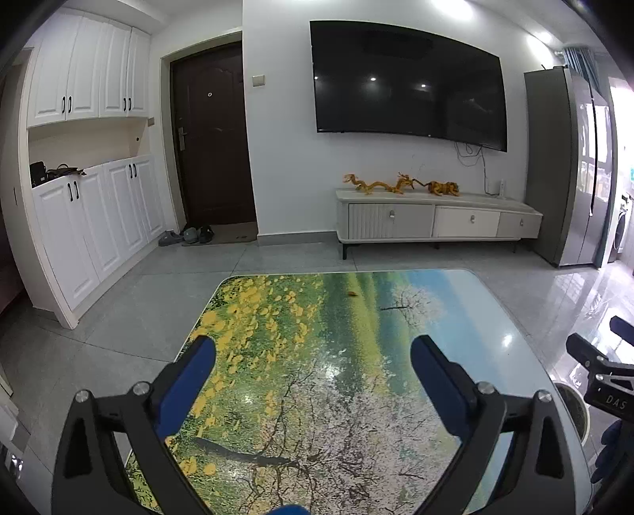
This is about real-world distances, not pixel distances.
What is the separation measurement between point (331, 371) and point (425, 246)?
1.666 meters

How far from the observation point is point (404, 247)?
1.712m

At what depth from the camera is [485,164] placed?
1.490m

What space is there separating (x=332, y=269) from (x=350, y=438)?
128.8cm

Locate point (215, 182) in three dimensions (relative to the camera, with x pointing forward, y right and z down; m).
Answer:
(2.207, -0.993, -0.852)

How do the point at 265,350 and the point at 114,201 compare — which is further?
the point at 114,201

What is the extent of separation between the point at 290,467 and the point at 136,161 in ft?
7.892

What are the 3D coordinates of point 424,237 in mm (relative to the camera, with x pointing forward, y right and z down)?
(1514, 749, -199)

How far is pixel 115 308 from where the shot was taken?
1.179 metres

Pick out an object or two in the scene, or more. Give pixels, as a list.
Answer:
- bin (571,408)

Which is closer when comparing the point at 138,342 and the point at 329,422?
the point at 329,422

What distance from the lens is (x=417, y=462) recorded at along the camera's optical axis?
17.5 cm

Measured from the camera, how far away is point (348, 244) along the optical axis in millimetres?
1555

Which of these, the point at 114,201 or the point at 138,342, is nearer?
the point at 138,342

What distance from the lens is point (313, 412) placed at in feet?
0.815

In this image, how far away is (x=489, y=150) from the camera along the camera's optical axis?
1.429 meters

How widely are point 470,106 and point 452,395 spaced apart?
2031mm

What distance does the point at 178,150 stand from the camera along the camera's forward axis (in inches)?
80.20
